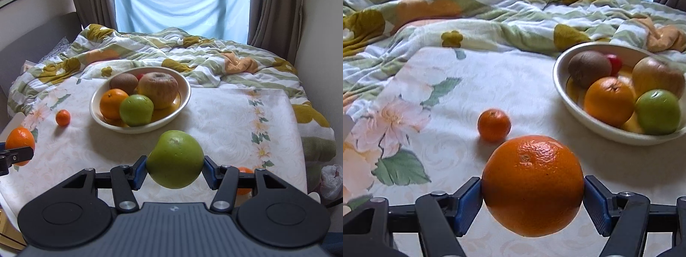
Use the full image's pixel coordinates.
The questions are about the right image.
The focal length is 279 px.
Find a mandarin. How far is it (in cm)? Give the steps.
Location: (494, 124)
Edge pixels: (485, 142), (501, 110)
Span in pixels = √((501 - 485)² + (142 - 110)²) = 36 px
True span ≈ 3.8 cm
Distance from the camera = focal length × true span / span in pixels = 279 × 3.8 / 36 = 29.5 cm
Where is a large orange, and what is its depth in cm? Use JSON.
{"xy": [531, 184], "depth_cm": 12.2}
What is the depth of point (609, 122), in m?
0.298
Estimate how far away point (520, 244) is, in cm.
22.1
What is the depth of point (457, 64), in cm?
40.3
